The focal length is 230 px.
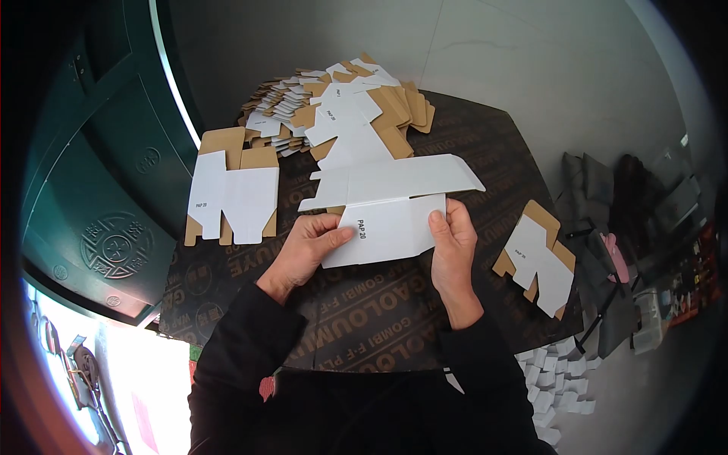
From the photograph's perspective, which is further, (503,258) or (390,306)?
(503,258)

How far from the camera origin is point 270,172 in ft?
1.296

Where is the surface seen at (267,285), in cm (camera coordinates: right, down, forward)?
(-13.8, 6.9, 26.4)

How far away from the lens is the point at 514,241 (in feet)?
1.446

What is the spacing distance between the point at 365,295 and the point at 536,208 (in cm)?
47.3

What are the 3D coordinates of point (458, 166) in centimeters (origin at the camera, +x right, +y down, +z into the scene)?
(12.4, -9.9, 33.3)

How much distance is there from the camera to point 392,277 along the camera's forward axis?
0.379 metres

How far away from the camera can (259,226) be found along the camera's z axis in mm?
372

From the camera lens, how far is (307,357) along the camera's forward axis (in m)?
0.299

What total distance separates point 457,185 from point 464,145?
0.342m

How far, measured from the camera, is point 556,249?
430 millimetres

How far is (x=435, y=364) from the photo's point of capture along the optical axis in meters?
0.316

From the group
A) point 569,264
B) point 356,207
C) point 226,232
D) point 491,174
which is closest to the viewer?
point 356,207

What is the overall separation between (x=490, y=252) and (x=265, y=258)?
421 mm

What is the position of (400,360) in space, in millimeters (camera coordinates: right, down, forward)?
(36, 199, 318)

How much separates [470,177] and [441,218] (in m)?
0.078

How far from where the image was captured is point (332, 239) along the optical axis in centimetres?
27.8

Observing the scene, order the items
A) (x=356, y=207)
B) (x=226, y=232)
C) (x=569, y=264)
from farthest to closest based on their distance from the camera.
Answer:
(x=569, y=264), (x=226, y=232), (x=356, y=207)

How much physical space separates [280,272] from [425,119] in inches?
20.34

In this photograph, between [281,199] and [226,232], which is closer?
[226,232]

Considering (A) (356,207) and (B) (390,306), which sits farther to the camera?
(B) (390,306)

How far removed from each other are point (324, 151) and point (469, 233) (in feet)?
0.972

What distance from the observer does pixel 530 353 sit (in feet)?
3.144
